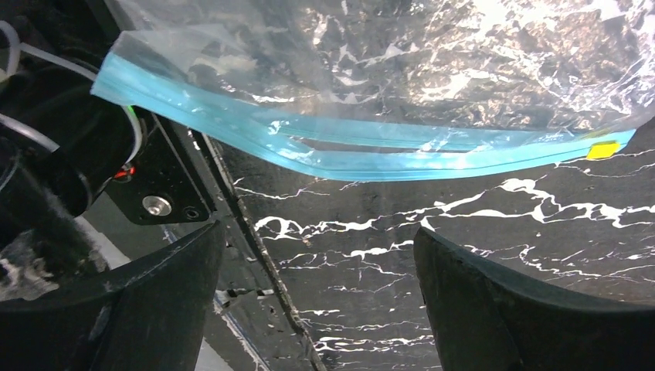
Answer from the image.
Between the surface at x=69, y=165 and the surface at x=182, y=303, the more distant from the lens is the surface at x=69, y=165.
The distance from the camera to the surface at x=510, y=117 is 18.0 cm.
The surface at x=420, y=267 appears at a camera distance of 13.5 cm.
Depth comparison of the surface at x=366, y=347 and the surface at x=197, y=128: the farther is the surface at x=366, y=347.
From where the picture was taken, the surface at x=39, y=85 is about 14.7 cm away.
